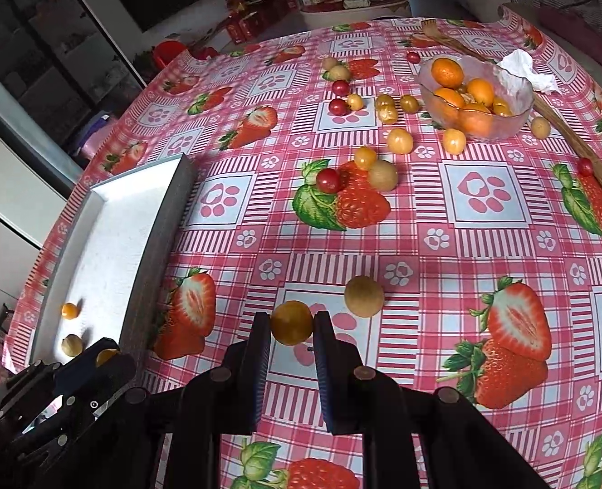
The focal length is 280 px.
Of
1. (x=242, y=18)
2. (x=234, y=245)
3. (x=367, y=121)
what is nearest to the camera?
(x=234, y=245)

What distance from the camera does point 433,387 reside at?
0.462ft

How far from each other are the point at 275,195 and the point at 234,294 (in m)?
0.100

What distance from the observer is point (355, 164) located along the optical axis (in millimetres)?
249

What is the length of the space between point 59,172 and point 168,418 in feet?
4.837

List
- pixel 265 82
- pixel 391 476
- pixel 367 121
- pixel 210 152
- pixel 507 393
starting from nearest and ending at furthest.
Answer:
pixel 391 476, pixel 507 393, pixel 367 121, pixel 210 152, pixel 265 82

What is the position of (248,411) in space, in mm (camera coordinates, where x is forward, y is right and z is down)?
(67, -14, 47)

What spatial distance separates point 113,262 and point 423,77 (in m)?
0.405

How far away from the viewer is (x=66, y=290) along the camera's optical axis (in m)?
0.290

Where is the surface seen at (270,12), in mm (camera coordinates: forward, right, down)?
(2501, -334, -2817)

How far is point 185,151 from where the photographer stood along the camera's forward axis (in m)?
0.359

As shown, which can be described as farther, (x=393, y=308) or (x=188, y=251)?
(x=188, y=251)

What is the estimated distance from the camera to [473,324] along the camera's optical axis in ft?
0.498

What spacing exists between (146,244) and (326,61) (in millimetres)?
344

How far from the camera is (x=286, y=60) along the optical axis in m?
0.430

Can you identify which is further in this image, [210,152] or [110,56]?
[110,56]

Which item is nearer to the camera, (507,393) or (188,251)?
(507,393)

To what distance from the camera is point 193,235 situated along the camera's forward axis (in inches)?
10.37

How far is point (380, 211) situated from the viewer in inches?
8.49

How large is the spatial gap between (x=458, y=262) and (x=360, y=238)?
7.6cm

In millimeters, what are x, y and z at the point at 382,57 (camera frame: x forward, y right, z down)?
(351, 130, -292)

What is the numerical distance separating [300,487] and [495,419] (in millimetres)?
130

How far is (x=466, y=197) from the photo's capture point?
0.198m
